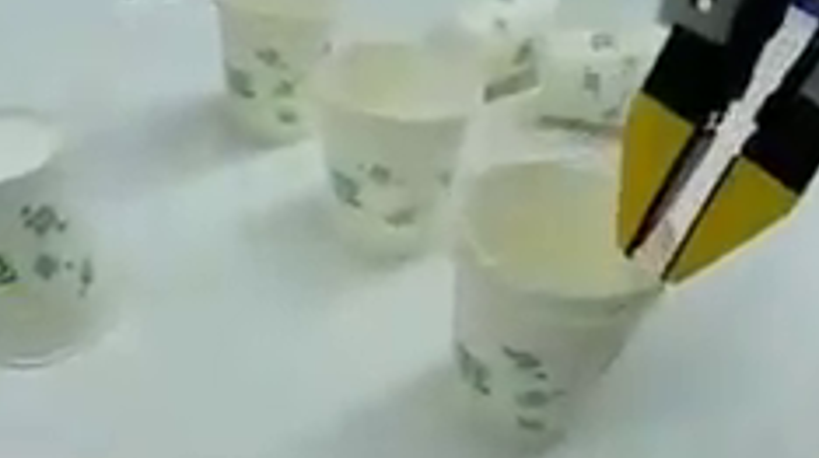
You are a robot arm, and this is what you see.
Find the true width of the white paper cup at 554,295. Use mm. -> Roughly 62 millimeters
